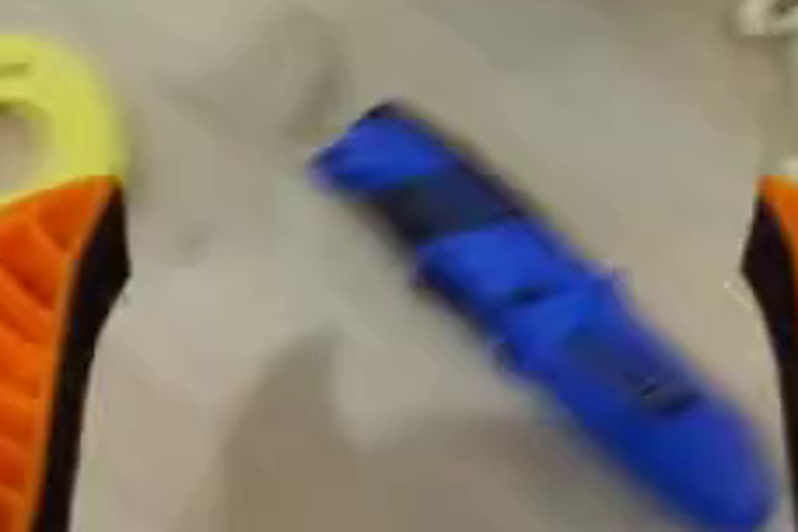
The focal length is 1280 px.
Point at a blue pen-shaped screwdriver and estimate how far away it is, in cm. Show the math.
Pixel: (547, 320)
Edge pixels: (347, 127), (769, 516)
Size in the image = sqrt((769 - 347)**2 + (516 - 127)**2) = 574 px
Actual size ~ 20.4 cm
Depth = focal length * actual size / size in the image = 1280 * 20.4 / 574 = 45.5 cm
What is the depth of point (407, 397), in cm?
48.5
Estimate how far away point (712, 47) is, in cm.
52.7
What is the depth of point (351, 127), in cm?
47.5
